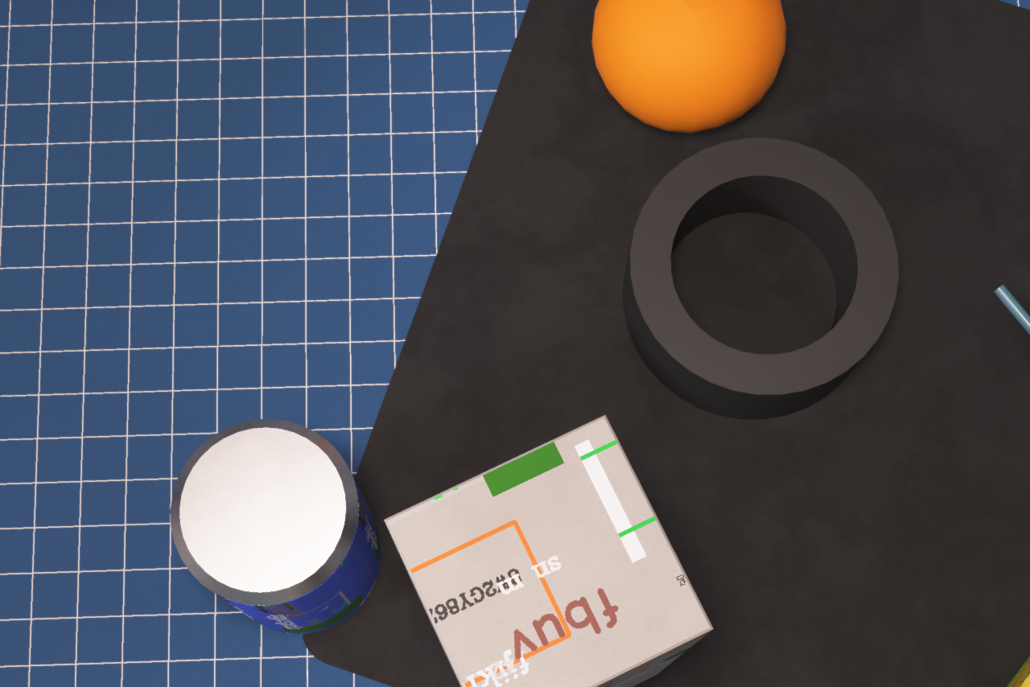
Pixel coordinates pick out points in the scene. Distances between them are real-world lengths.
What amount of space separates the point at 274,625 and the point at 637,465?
16.6cm

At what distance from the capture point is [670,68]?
718mm

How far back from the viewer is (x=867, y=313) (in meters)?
0.711

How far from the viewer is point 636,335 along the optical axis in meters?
0.741

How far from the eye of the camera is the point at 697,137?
781 millimetres

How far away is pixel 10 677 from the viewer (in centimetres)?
72.2

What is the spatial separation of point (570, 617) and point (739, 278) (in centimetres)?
28.0

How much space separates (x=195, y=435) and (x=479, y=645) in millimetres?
266

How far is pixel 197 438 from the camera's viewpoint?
2.450ft

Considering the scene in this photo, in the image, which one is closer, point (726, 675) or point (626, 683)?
point (626, 683)

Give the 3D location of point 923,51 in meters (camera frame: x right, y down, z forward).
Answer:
(0.183, -0.131, 0.791)

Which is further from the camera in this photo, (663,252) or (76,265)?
(76,265)

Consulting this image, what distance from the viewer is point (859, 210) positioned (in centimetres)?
72.2

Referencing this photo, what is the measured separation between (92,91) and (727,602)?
0.356 m

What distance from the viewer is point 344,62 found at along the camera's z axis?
0.789 m

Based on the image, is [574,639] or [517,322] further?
[517,322]

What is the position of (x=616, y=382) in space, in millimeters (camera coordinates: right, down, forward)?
(43, 17, 753)
